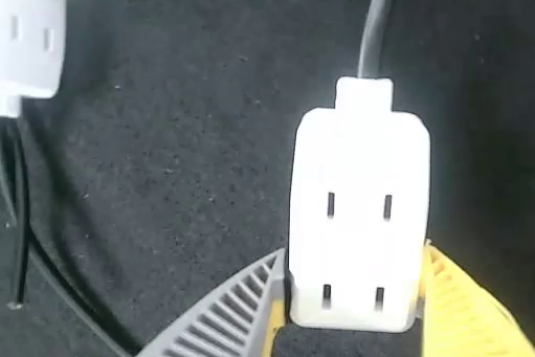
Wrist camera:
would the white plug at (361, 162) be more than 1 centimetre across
Yep.
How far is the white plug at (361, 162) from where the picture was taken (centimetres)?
About 10.7 centimetres.
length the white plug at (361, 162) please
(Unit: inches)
About 2.3 inches.
